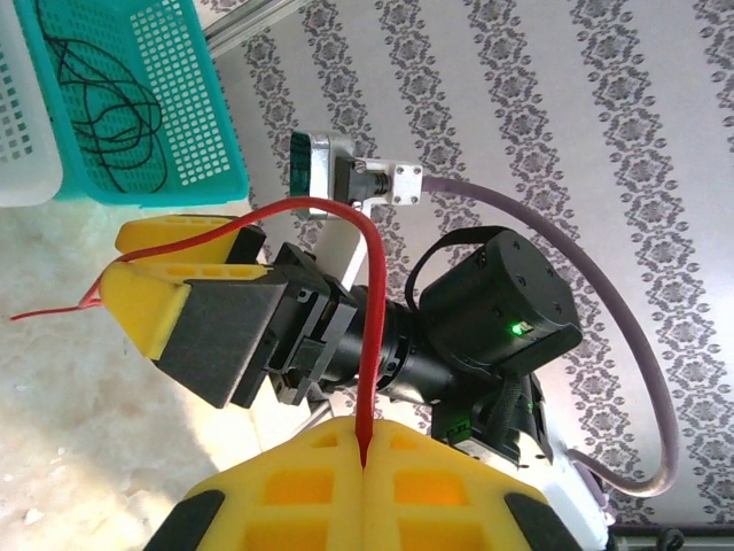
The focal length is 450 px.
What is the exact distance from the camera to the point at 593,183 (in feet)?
2.155

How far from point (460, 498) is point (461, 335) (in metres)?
0.171

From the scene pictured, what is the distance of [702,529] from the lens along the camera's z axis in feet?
2.188

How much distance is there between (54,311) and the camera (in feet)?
1.518

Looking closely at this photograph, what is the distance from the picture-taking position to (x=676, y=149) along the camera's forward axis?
610 mm

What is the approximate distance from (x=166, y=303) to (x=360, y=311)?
0.104 metres

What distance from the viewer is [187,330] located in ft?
0.562

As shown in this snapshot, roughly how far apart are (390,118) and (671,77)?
0.402m

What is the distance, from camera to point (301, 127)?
83.2 cm

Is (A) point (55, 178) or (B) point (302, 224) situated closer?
(A) point (55, 178)

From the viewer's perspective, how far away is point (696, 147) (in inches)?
23.67

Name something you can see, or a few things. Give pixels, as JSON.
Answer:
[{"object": "red wire", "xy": [376, 299]}]

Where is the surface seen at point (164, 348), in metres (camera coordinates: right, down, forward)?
(-0.074, 0.026, 0.171)

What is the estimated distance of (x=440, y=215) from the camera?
0.754 metres

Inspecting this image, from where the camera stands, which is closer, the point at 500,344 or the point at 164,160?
the point at 500,344

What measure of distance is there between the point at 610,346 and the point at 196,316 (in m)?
0.683

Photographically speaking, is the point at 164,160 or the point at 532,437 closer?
the point at 532,437

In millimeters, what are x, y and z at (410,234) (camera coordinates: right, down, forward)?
(87, -77, 781)
